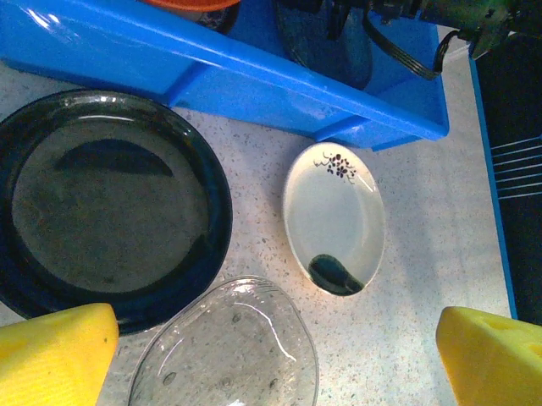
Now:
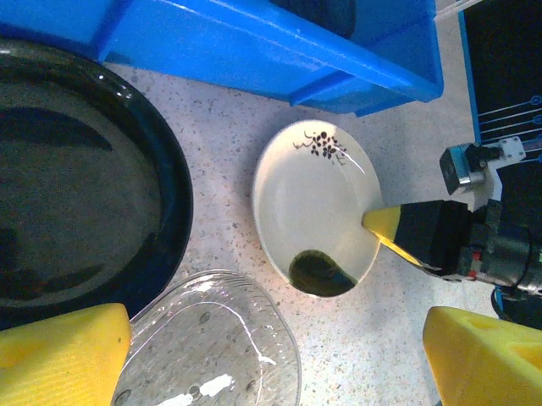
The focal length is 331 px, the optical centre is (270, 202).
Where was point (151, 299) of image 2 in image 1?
[194, 297]
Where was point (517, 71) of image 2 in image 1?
[526, 108]
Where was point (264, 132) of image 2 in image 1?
[290, 162]
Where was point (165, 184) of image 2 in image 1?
[210, 203]
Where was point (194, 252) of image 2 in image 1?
[230, 261]
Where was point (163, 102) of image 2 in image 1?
[210, 136]
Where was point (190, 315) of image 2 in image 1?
[225, 314]
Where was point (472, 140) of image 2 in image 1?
[484, 172]
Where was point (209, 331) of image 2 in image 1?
[240, 330]
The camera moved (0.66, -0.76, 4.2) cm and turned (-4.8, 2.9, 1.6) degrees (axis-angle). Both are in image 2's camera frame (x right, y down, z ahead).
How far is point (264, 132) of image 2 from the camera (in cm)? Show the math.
Same point in image 1: (290, 162)
Lens distortion: small
With the camera's turn undone = (290, 162) rotated by (4.8, -2.9, -1.6) degrees = (272, 133)
Parallax in x = 272 - 264 = 8 px, too small to triangulate
Depth ≈ 27.3 cm
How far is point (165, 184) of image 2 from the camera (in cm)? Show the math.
Same point in image 1: (210, 203)
Lens distortion: small
With the camera's turn undone = (210, 203) rotated by (4.8, -2.9, -1.6) degrees = (192, 177)
Parallax in x = 192 - 165 = 27 px
Pixels from centre = 192 - 270 = -78 px
Depth = (focal length * move right - pixels from centre * move ahead) / parallax = (331 * 0.66 - (-78) * 4.2) / 27 = (218.46 - (-327.6)) / 27 = 546.06 / 27 = 20.2 cm
